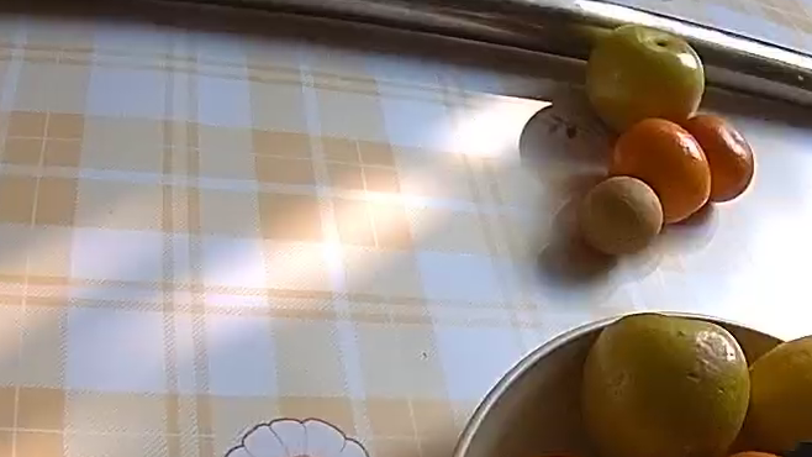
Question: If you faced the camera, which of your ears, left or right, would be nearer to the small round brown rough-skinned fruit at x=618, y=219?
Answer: Left

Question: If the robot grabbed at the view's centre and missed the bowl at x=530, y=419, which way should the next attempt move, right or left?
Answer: Right

